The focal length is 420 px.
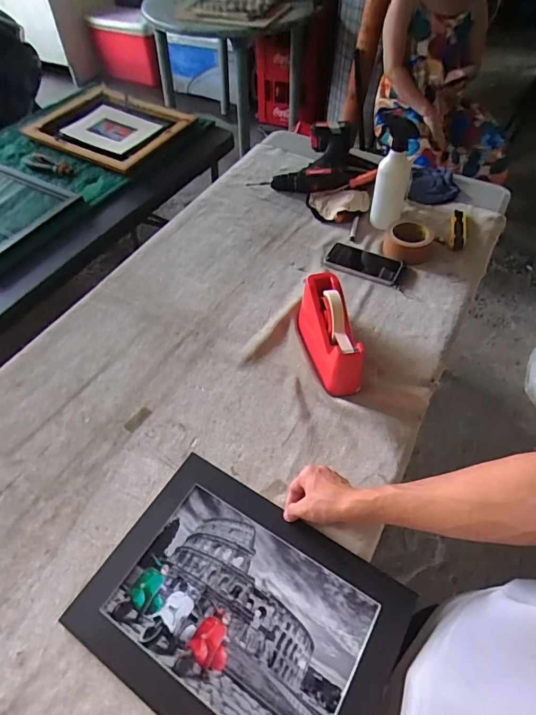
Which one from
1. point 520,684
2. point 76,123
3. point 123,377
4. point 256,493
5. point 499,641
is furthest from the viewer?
point 76,123

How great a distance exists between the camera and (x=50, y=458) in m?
0.66

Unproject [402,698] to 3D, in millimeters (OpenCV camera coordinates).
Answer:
(152, 385, 475)

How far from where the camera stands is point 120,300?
2.897 feet

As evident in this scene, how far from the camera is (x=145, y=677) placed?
491mm

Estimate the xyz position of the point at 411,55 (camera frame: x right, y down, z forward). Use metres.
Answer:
(0.575, -1.213, 1.688)

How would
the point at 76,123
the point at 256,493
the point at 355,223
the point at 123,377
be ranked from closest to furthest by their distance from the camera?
the point at 256,493 < the point at 123,377 < the point at 355,223 < the point at 76,123

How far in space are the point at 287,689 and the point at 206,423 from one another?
37.3cm

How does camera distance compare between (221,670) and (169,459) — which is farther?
(169,459)

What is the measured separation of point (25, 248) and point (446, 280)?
3.151 feet

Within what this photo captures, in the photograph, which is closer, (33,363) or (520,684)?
(520,684)

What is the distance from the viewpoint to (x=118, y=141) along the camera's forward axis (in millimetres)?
1254

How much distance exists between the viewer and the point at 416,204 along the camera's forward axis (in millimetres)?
1048

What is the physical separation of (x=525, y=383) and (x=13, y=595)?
175.3 centimetres

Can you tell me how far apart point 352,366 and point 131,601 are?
0.46 m

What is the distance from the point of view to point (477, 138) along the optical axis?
1.77 metres

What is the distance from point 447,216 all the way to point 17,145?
124.2 cm

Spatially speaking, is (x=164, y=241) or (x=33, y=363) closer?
(x=33, y=363)

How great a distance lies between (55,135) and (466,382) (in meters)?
1.66

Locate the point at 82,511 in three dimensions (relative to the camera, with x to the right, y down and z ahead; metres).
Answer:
(-0.273, 0.227, 0.617)

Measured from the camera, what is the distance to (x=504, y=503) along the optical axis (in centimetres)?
39.6

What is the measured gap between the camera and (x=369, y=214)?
1.04 metres

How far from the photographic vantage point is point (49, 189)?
108.8 cm
